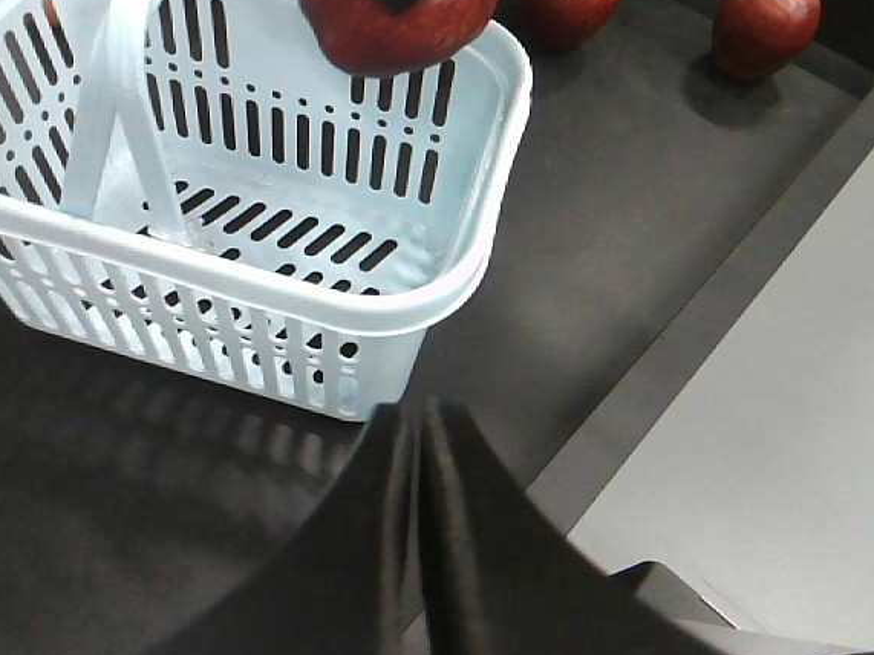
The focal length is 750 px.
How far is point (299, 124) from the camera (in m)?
0.471
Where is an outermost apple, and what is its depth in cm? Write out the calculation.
Location: (769, 11)
Endpoints: (720, 1), (805, 44)
Span in pixels = √((805 - 720)² + (44 - 1)²) = 95 px
True span ≈ 7.2 cm
Distance = focal length · true span / span in pixels = 750 · 7.2 / 95 = 56.8 cm
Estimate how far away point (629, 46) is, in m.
0.642
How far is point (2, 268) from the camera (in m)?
0.347
